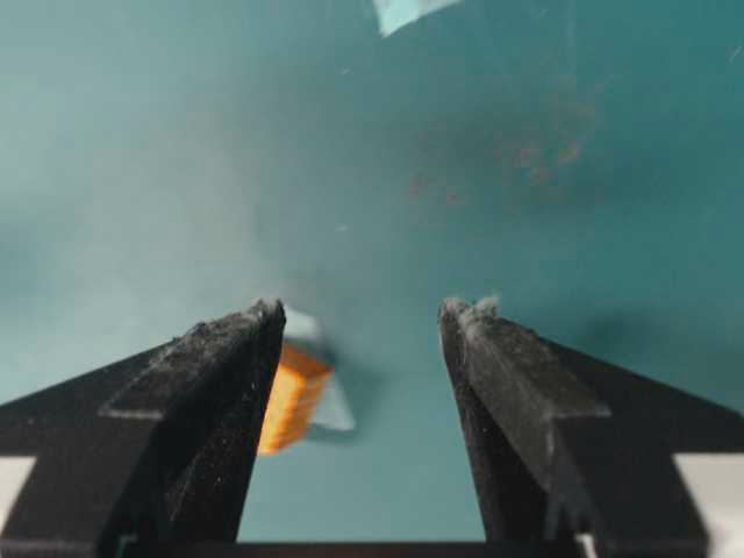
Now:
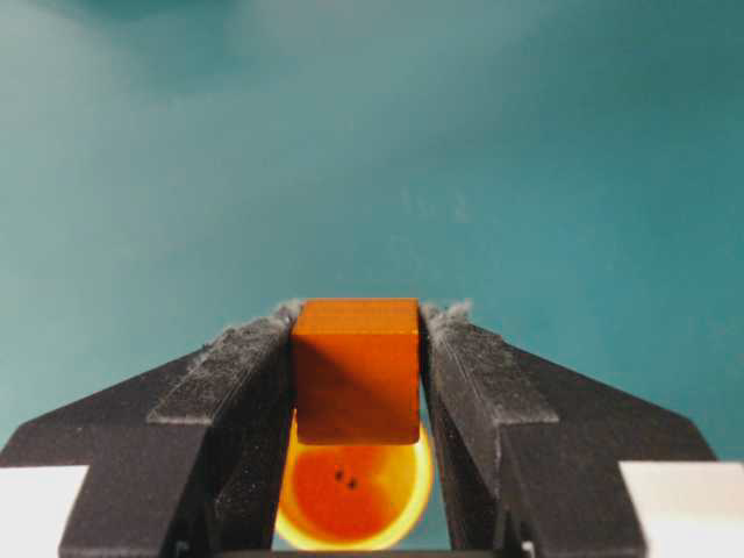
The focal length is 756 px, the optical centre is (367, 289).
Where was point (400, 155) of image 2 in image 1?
out of view
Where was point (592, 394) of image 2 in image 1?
on the gripper
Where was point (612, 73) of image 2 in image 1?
out of view
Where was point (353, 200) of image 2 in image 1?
out of view
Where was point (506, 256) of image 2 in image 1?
out of view
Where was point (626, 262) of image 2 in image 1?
out of view
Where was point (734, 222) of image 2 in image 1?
out of view
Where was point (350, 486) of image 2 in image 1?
out of view
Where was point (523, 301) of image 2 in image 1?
out of view
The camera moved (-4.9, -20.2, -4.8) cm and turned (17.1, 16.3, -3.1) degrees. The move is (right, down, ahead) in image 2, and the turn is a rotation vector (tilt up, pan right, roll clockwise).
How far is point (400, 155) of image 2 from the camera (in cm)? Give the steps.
Same point in image 1: out of view, so can't triangulate
Depth by eye ≈ 34.7 cm
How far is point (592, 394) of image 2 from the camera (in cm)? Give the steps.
Same point in image 1: it moves with the camera, so can't triangulate
Depth by eye ≈ 10.0 cm
